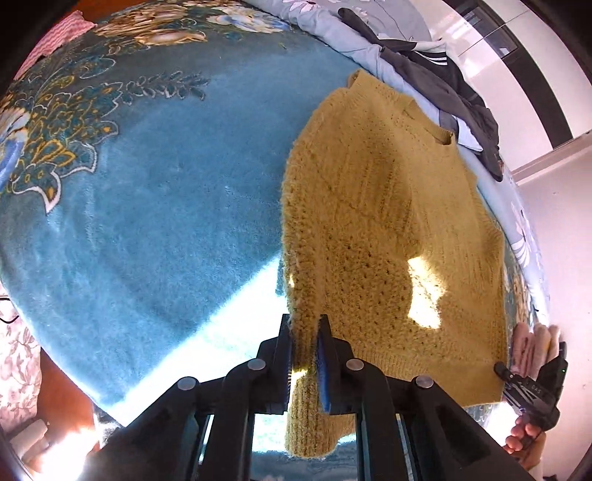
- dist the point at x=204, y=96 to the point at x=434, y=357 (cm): 38.2
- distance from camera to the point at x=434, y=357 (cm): 19.3
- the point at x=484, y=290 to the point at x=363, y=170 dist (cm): 29.9
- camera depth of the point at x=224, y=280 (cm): 16.0
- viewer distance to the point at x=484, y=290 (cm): 28.8
